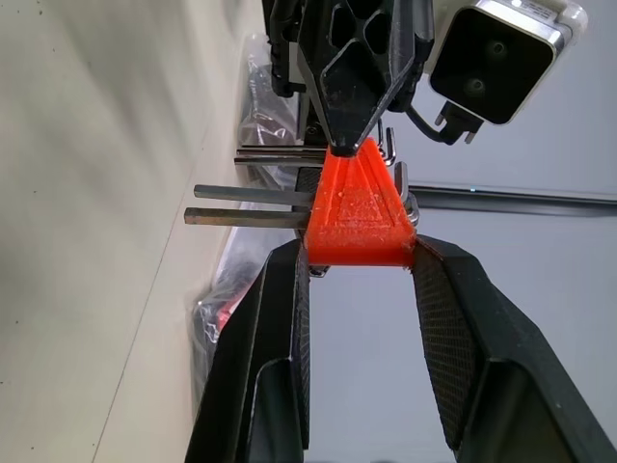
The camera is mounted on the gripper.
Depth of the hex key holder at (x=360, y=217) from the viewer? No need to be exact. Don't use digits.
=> One hundred three millimetres
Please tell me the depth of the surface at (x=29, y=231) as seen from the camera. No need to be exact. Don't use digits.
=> One hundred fifty-eight millimetres
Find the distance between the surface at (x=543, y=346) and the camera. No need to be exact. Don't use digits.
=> Sixty-one millimetres
